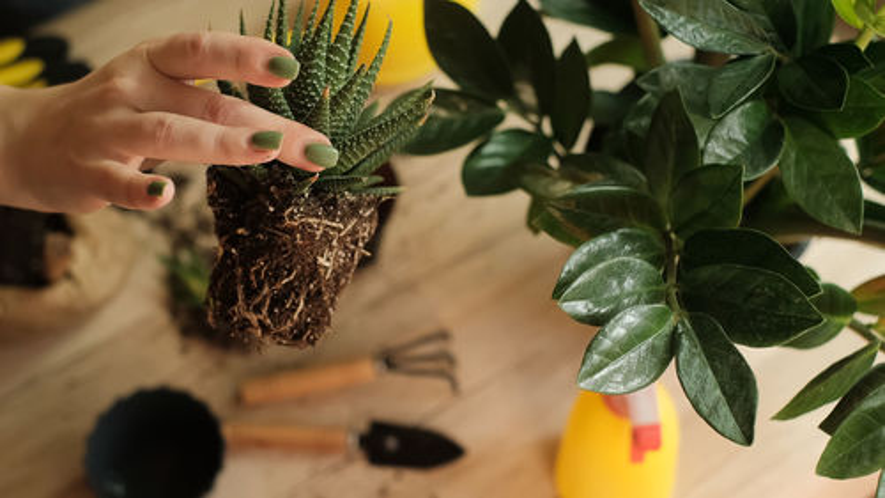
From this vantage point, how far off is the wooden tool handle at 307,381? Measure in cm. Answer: About 87.6 centimeters.
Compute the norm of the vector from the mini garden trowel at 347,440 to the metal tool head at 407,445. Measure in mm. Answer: 43 millimeters
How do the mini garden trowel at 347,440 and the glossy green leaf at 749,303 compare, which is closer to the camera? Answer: The glossy green leaf is closest.
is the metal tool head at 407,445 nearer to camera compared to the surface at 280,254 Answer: No
